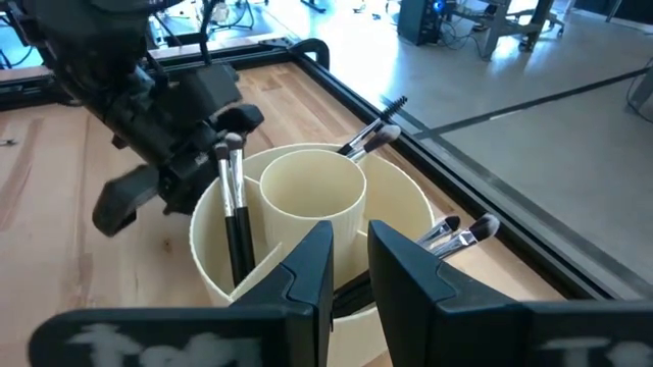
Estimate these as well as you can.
Query: How much left-right adjustment before the fingers are lined up with the dark-handled brush at (235, 141)? A rough figure will do.
Result: 7 centimeters left
Query: Which way is the cream round holder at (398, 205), left or right of the gripper jaws?
Result: right
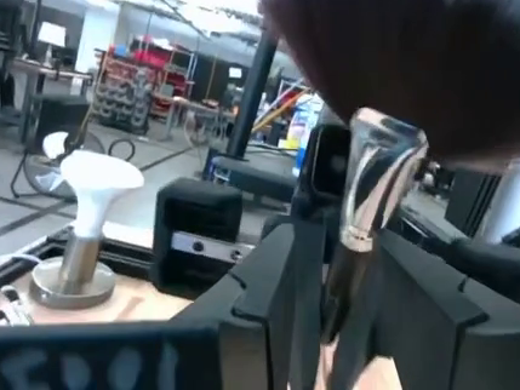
Query: How much left-right adjustment before the fingers are lined up with the fluffy-headed brush? A rough figure will do.
Result: 3 centimeters right
